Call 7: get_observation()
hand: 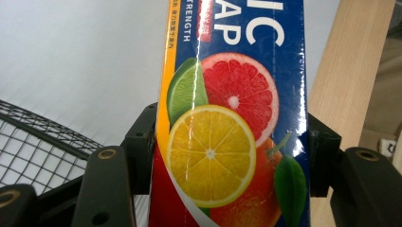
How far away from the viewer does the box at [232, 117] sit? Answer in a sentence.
It's about 2.9 inches away.
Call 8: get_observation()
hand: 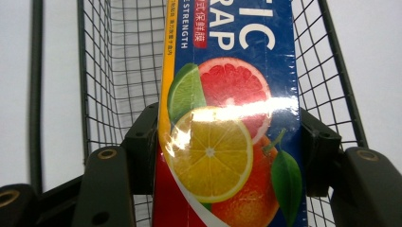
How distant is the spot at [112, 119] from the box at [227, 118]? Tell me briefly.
roughly 5.6 inches
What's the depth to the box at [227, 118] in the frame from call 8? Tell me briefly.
3.0 inches.
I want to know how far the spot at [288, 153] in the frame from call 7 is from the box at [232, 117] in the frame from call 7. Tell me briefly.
Estimated: 0.9 inches.
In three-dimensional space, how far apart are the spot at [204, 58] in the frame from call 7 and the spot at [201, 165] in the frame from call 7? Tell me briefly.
Close to 1.6 inches.
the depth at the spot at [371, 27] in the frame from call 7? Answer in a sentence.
Its depth is about 10.1 inches.
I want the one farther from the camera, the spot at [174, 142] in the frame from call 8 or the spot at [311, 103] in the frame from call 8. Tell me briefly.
Farther: the spot at [311, 103] in the frame from call 8
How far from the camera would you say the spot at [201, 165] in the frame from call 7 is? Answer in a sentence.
It's about 2.8 inches away.
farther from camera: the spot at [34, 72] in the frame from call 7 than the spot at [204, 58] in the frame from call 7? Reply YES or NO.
YES.
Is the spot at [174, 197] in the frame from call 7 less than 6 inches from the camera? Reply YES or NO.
YES.
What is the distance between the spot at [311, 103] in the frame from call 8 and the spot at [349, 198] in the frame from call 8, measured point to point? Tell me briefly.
~6.1 inches
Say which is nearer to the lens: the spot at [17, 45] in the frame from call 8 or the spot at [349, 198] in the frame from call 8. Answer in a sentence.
The spot at [349, 198] in the frame from call 8 is in front.
